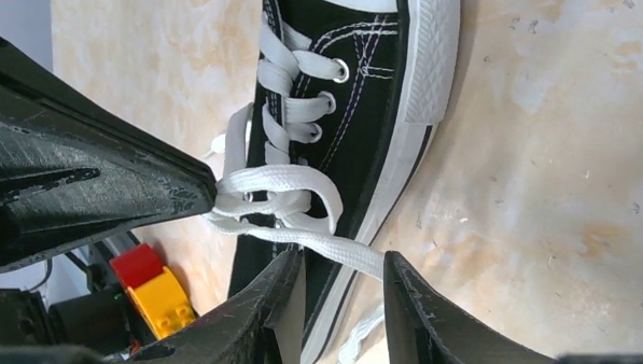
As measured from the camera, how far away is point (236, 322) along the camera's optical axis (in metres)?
0.088

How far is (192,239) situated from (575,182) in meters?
0.284

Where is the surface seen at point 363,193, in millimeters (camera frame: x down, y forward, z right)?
(5, 186, 17)

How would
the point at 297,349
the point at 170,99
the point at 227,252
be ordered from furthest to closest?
the point at 170,99, the point at 227,252, the point at 297,349

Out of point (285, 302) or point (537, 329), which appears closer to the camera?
point (285, 302)

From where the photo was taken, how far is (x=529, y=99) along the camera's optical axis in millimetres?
156

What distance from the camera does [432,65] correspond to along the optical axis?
6.38 inches

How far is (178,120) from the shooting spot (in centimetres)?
34.9

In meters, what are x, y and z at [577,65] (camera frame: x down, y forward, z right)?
(-0.037, 0.143, 0.082)

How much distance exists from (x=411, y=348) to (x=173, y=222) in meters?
0.328

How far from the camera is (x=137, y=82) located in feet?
1.289

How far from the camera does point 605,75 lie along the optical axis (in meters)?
0.137

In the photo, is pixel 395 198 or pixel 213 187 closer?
pixel 213 187

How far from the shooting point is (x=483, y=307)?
0.180 m

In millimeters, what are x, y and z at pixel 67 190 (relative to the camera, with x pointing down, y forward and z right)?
(3, 154, -81)

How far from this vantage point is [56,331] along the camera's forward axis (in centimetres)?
41.3

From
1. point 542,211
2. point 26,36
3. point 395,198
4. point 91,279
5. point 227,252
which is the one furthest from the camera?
point 26,36

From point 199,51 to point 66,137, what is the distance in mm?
188

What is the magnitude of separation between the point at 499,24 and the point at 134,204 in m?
0.139

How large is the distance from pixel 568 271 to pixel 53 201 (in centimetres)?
17.4

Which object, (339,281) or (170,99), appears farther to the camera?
(170,99)

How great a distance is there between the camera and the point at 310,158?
0.676 feet

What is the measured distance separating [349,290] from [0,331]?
1.021 ft
